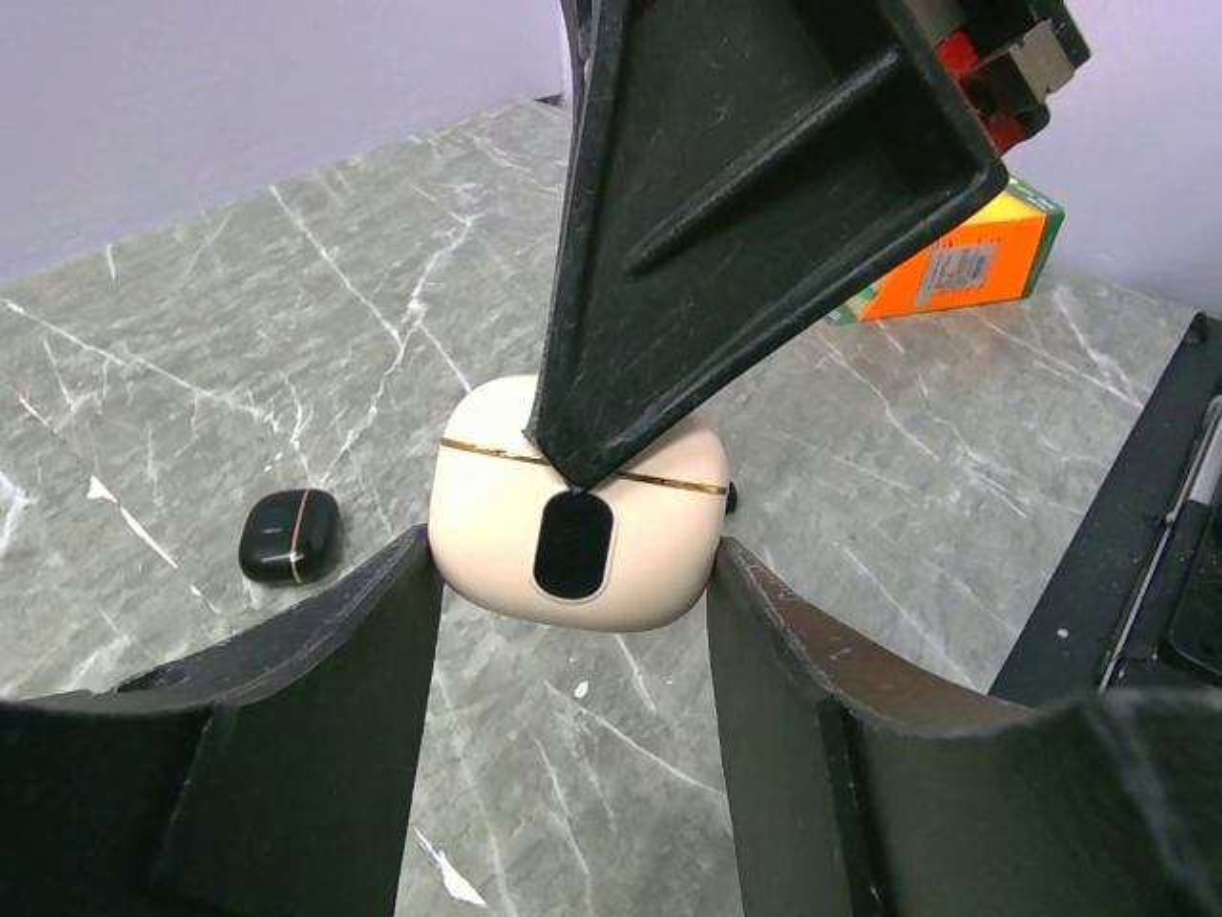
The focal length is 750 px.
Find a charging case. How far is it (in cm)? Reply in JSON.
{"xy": [613, 554], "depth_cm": 12.8}
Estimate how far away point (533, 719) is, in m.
0.311
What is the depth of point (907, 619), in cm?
34.5
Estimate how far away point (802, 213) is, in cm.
11.6
